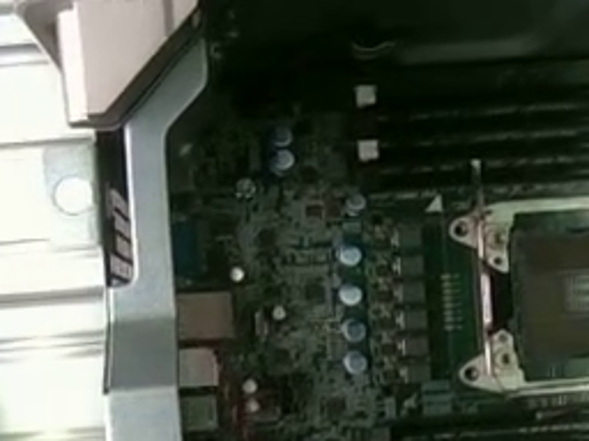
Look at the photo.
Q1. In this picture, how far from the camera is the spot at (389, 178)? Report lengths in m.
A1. Estimated at 0.357 m.

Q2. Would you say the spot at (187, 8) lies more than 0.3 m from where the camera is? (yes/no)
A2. no

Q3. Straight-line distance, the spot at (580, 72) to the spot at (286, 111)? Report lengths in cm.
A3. Approximately 11.5 cm.

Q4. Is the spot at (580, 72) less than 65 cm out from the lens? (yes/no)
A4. yes

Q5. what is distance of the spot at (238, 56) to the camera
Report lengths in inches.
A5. Around 13.1 in.

